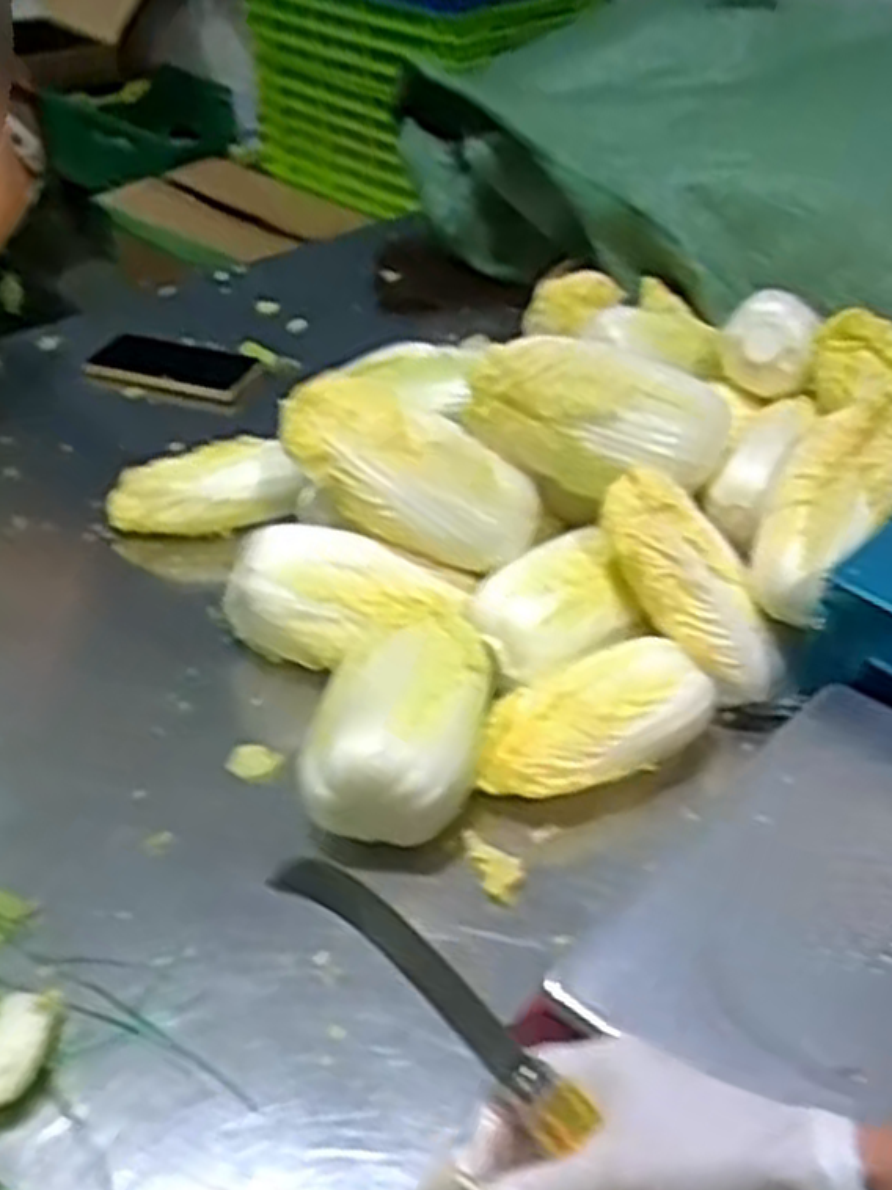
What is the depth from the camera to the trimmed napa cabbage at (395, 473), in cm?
88.7
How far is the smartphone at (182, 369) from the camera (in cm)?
119.2
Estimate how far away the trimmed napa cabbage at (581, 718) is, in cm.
80.9
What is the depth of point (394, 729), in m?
0.76
